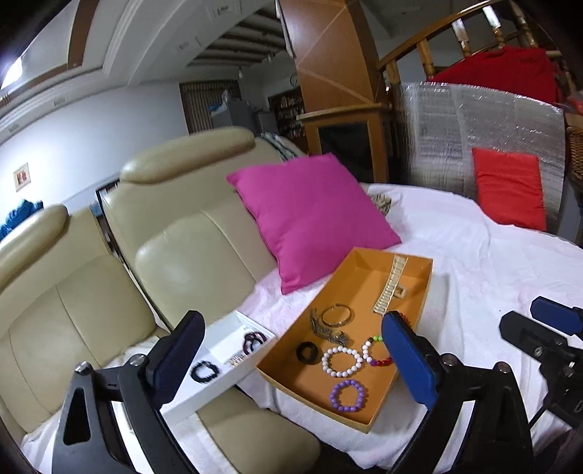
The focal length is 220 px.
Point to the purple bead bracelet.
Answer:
(348, 396)

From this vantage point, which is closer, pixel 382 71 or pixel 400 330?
pixel 400 330

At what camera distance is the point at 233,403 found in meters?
0.324

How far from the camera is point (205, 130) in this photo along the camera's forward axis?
375.6 cm

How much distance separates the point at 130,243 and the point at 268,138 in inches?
29.20

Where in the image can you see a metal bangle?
[336, 315]

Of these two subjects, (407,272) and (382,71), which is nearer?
(407,272)

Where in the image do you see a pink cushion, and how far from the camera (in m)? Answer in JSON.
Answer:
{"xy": [313, 215], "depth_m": 0.533}

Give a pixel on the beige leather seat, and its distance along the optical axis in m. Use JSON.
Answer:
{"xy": [175, 262], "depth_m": 0.489}

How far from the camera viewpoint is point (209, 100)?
143.32 inches

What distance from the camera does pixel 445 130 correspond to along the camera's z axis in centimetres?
79.5

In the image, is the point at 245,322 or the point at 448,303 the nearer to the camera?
the point at 448,303

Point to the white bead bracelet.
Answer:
(341, 360)

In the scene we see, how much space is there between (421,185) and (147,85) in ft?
14.534

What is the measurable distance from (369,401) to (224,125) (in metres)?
4.567

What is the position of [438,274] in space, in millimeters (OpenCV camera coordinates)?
(351, 58, 450)

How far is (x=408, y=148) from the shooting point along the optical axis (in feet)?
3.199

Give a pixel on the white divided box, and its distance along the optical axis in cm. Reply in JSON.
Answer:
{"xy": [233, 328], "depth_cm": 46.5}

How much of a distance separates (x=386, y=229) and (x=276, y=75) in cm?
533.3

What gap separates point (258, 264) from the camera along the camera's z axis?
575 mm

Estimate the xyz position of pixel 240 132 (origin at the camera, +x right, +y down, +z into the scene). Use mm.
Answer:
(-190, -441, 743)

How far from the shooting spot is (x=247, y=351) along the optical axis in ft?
1.310

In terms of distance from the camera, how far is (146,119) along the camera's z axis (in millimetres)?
2776
